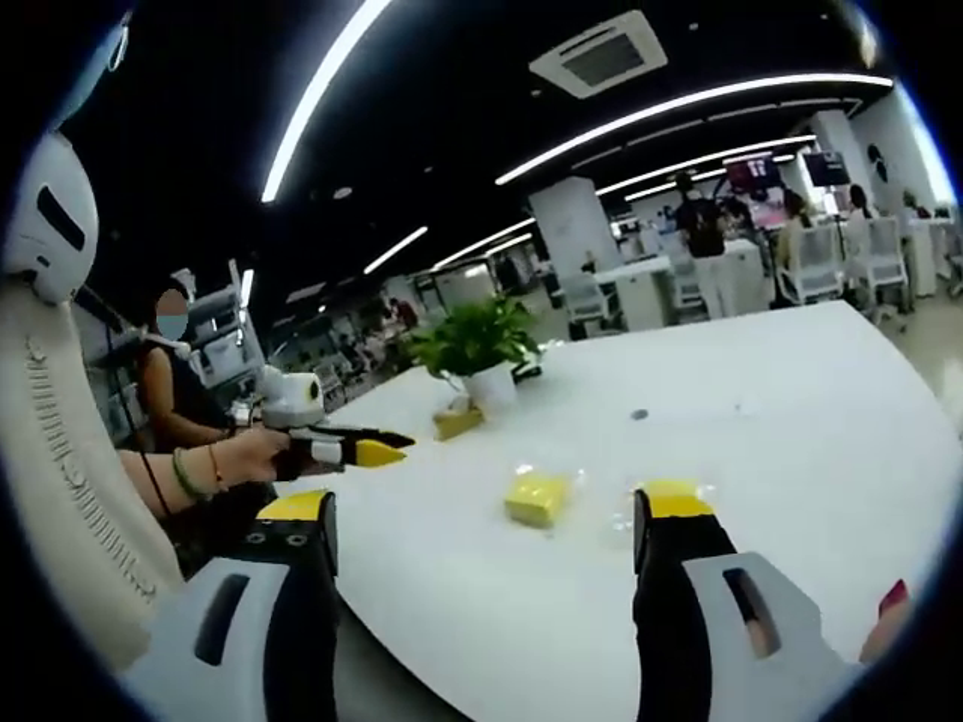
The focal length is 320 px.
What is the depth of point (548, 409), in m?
0.804
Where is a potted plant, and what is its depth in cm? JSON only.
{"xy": [476, 346], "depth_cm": 80.3}
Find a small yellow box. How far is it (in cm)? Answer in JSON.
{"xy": [536, 497], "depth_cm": 43.7}
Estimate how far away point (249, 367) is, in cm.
193.8
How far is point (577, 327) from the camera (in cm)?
369.8
